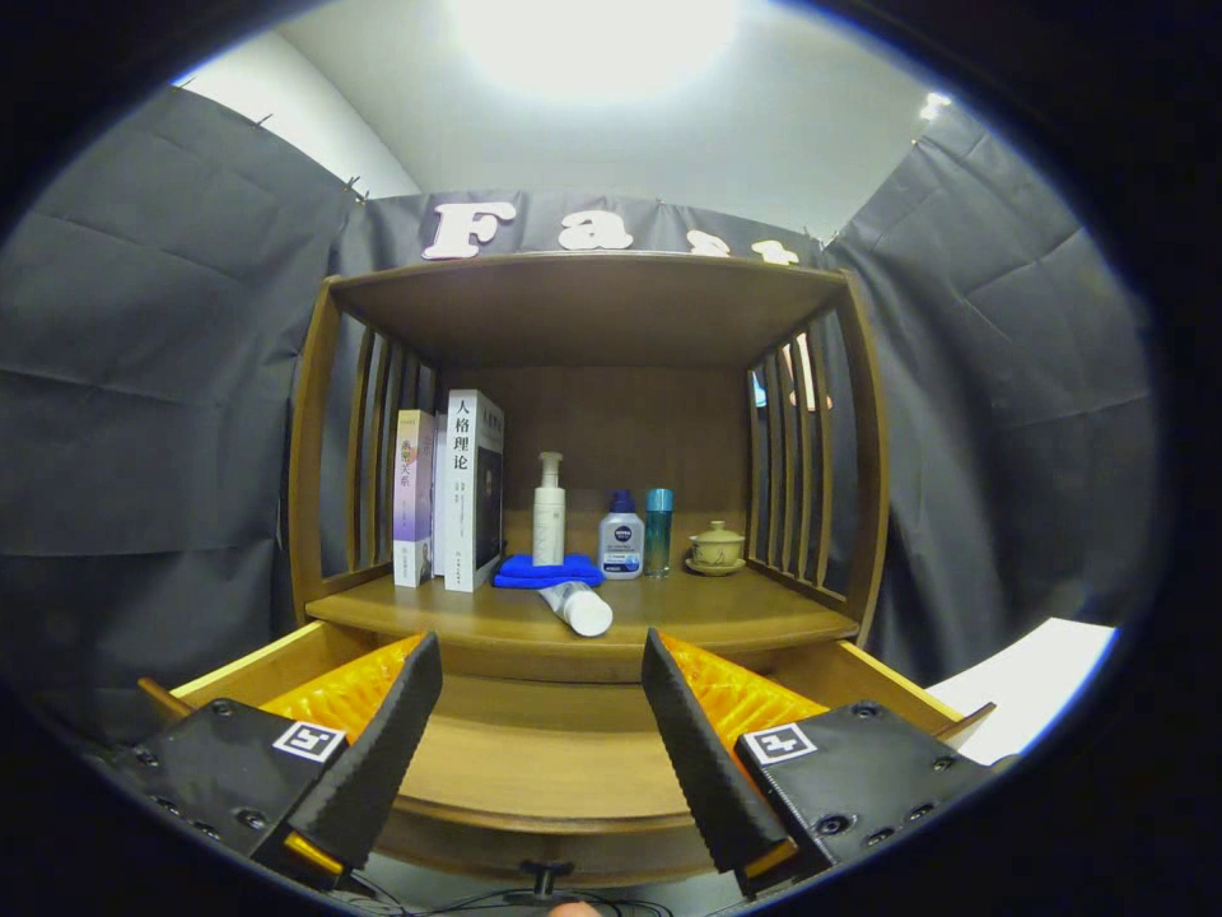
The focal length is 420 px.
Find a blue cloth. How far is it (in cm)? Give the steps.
Position in the image: (535, 577)
Edge pixels: (496, 572), (599, 570)
Size in the image = √((599 − 496)² + (572 − 570)²) = 103 px
Real size ≈ 12.8 cm
Distance = focal length × real size ÷ size in the image = 420 × 12.8 ÷ 103 = 52.2 cm
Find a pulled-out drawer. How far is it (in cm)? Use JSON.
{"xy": [544, 764], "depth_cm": 25.7}
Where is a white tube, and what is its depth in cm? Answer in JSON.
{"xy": [579, 608], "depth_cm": 33.2}
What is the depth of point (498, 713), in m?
0.34
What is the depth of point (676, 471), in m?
0.65
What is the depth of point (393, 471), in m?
0.51
